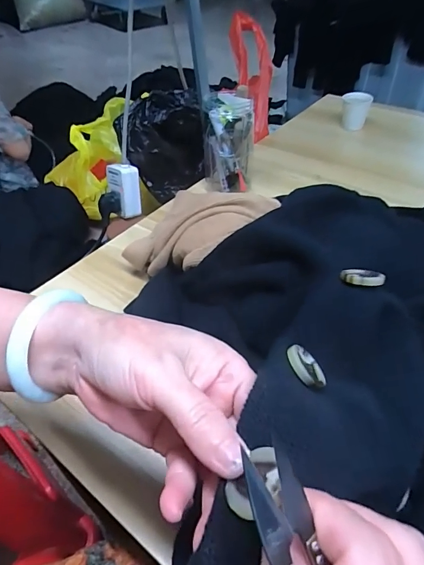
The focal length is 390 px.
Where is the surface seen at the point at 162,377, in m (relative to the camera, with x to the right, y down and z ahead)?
(-0.021, 0.041, 0.166)

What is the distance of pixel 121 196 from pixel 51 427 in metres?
0.424

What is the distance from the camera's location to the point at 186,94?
0.659 m

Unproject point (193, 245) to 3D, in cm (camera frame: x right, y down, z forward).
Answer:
(-2.0, -4.1, 42.9)

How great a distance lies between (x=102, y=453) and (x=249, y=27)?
84.9 cm

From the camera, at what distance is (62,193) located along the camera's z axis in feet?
2.885

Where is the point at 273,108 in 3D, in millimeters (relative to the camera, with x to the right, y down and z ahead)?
(412, -1164, 2592)

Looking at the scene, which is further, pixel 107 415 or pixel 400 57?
pixel 400 57

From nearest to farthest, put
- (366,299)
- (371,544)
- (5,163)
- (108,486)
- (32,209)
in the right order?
(371,544)
(366,299)
(108,486)
(32,209)
(5,163)

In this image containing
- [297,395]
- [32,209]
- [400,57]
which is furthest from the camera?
[400,57]

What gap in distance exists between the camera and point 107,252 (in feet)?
1.894

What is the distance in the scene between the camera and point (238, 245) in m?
0.378

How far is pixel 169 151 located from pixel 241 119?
14.4 cm

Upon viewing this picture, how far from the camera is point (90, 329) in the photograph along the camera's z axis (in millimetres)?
197

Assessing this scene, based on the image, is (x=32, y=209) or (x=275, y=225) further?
(x=32, y=209)

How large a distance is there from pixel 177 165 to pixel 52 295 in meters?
0.519

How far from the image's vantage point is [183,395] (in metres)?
0.162

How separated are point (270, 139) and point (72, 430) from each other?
27.36 inches

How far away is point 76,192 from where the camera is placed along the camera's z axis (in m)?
0.858

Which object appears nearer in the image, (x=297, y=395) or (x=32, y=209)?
(x=297, y=395)

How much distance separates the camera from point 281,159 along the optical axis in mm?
763

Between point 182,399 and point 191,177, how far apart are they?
0.624 metres

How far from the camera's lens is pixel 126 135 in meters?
0.688
